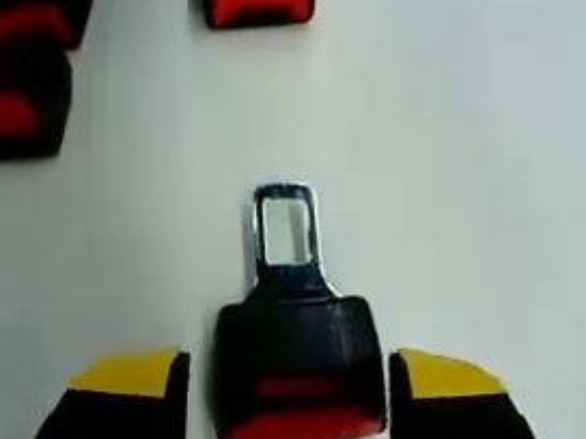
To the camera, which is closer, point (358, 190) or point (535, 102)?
point (358, 190)

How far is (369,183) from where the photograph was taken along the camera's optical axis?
182 mm

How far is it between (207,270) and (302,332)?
51 millimetres

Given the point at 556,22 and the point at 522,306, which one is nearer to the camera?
the point at 522,306

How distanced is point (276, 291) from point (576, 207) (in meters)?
0.15

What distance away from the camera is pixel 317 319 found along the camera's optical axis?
13.2 centimetres

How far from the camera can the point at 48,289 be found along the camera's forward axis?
15.6 centimetres

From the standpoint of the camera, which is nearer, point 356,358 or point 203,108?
point 356,358

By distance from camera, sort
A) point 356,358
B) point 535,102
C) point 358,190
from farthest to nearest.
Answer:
point 535,102 → point 358,190 → point 356,358

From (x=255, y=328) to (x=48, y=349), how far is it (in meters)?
0.08

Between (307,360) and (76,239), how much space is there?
0.328ft

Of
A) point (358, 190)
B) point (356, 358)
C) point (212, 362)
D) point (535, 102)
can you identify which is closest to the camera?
point (356, 358)

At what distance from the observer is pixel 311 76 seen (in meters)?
0.20

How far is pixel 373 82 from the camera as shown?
0.20m

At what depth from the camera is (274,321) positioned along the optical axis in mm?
132

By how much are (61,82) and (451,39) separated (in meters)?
0.19

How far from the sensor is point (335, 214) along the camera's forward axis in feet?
0.58

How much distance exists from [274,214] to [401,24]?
0.12 metres

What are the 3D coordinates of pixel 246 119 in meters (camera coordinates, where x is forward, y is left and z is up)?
(0.187, 0.019, 0.042)

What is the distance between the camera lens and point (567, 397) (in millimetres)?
160

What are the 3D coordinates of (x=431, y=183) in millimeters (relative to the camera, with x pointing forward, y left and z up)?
(185, -58, 13)

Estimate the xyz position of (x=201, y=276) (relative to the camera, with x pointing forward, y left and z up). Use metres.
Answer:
(0.165, 0.033, -0.021)

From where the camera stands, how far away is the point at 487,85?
20.4cm
